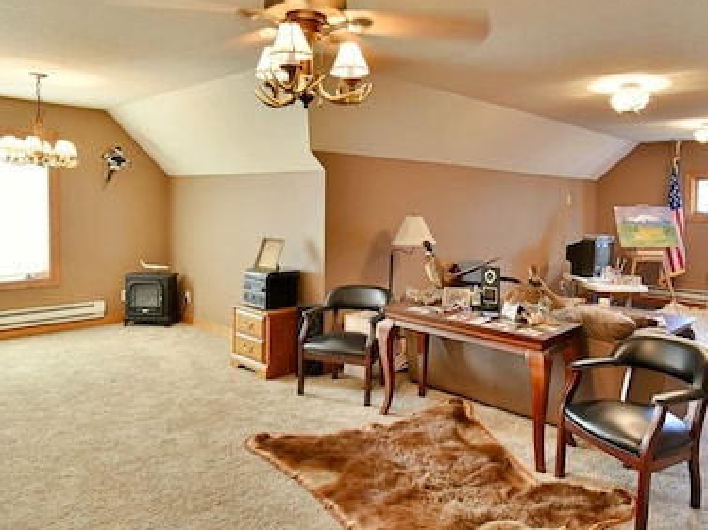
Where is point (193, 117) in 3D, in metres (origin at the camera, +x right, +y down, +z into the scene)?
(-1.55, -1.45, 5.49)

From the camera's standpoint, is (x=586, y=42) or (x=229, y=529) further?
(x=586, y=42)

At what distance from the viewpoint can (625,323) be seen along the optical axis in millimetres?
3317

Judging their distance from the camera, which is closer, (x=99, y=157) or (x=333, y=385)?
(x=333, y=385)

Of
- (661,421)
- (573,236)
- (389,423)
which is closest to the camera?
(661,421)

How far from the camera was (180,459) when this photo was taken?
3.38 m

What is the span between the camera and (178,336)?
6.27m

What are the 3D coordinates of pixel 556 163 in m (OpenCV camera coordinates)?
(2.79, -1.40, 7.27)

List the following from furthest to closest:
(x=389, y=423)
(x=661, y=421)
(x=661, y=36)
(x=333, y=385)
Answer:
(x=333, y=385), (x=389, y=423), (x=661, y=36), (x=661, y=421)

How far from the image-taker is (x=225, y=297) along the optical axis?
630 centimetres

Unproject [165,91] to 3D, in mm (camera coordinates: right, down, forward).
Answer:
(-1741, -1636, 5254)

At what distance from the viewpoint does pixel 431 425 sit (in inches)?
145

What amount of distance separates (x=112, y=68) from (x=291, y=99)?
259cm

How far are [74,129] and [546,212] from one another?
5987 millimetres

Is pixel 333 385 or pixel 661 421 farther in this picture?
pixel 333 385

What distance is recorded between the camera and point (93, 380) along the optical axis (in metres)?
4.86

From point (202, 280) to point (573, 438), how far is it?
15.0 feet

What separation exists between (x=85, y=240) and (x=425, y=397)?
4448mm

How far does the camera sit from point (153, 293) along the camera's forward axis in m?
6.67

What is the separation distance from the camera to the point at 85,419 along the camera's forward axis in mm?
4019

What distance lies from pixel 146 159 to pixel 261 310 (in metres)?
3.09

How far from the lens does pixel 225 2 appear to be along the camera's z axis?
2803 mm

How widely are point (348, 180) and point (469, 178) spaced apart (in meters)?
1.86
